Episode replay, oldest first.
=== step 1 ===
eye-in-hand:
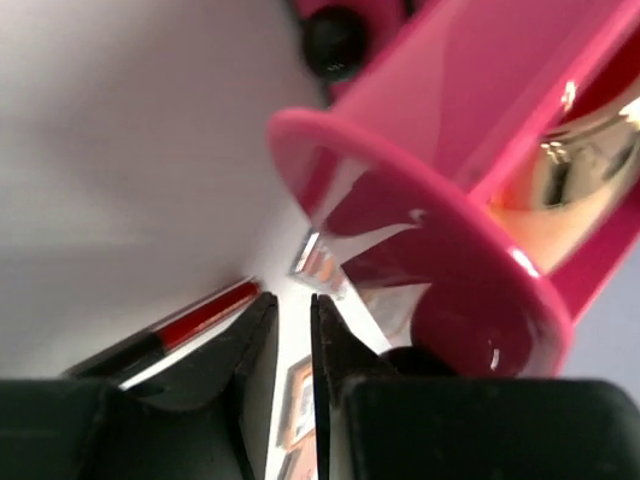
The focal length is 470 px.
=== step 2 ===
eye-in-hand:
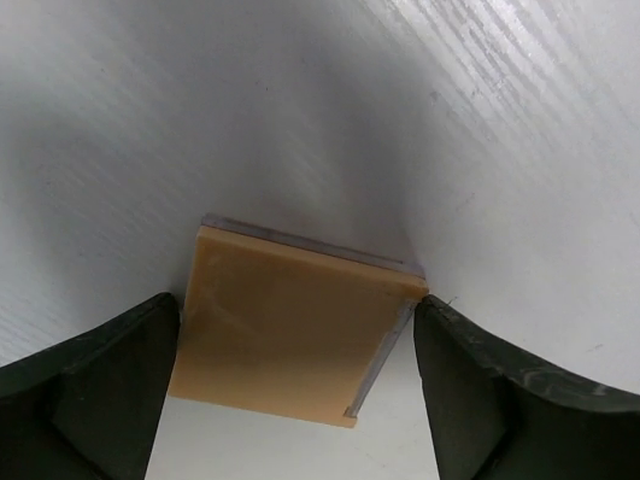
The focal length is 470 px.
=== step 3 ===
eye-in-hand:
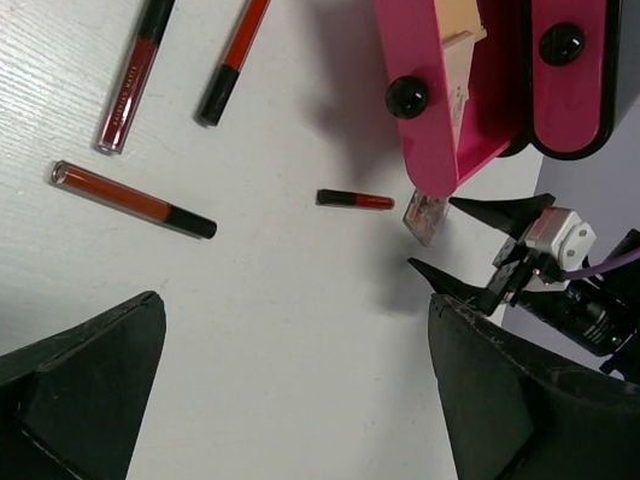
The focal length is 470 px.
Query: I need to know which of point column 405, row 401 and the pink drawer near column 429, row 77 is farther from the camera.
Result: Point column 405, row 401.
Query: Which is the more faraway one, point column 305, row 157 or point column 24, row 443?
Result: Point column 305, row 157.
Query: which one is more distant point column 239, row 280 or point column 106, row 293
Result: Point column 239, row 280.
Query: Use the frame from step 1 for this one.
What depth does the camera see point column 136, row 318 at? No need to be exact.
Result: 0.20 m.
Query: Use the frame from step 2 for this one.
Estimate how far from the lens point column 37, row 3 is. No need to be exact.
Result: 0.10 m.
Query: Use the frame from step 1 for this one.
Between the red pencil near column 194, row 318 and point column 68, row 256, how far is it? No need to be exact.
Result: 0.07 m.
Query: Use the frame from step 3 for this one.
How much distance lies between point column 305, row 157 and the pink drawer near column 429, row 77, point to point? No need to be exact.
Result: 0.11 m.
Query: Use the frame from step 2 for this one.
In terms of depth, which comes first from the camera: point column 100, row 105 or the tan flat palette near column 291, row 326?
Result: Point column 100, row 105.
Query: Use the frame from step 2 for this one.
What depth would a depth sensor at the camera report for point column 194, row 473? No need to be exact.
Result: 0.20 m.
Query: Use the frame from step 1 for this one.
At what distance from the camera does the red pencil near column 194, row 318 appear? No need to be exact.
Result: 0.22 m.
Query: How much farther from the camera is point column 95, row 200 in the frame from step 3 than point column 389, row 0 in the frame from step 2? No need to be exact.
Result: 0.16 m.
